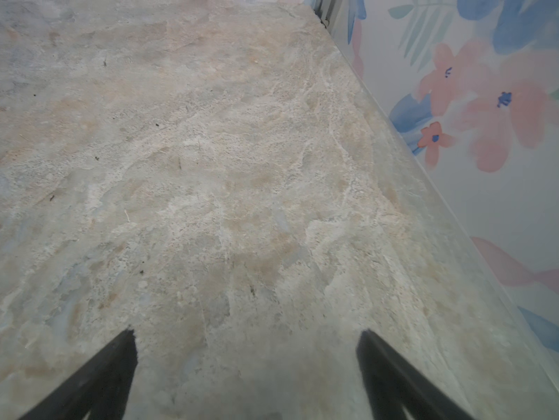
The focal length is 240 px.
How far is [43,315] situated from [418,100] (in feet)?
1.376

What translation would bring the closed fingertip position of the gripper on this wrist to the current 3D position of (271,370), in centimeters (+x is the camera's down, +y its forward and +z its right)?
(4.4, 5.3, 0.7)

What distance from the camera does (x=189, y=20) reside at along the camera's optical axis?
1.009 ft

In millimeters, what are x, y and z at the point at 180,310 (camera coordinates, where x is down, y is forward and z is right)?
(62, 149, -66)

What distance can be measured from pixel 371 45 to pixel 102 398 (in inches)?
18.31

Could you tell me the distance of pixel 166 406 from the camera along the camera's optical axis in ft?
0.415

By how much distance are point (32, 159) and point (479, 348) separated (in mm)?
364

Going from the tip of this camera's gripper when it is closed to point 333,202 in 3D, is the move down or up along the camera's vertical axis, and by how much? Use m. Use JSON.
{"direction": "up", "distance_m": 0.056}

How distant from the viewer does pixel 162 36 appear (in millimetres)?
278

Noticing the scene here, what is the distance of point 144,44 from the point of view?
26.4 centimetres

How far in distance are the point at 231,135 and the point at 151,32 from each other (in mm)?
191

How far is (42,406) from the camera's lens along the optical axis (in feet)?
0.177

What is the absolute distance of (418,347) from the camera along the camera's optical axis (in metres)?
0.173

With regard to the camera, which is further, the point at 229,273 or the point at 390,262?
the point at 390,262

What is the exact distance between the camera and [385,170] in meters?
0.245

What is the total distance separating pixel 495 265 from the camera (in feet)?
0.900

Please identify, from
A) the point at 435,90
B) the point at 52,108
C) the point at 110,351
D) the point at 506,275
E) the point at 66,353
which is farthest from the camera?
the point at 435,90

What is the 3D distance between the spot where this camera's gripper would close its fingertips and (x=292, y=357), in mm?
74

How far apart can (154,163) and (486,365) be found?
283mm

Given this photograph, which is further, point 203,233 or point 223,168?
point 223,168

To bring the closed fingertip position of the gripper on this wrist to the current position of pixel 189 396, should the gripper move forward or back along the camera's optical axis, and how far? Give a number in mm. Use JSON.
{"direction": "forward", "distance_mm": 38}

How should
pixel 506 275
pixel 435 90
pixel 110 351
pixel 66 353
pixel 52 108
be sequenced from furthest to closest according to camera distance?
pixel 435 90, pixel 506 275, pixel 52 108, pixel 66 353, pixel 110 351

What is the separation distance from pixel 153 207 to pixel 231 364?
4.70 inches

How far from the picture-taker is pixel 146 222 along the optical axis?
16.8 centimetres

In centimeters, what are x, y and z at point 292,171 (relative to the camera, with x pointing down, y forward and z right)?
(-3.3, 22.1, 1.0)

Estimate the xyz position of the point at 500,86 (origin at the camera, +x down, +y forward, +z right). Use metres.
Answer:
(-0.108, 0.249, 0.205)

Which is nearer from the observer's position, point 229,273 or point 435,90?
point 229,273
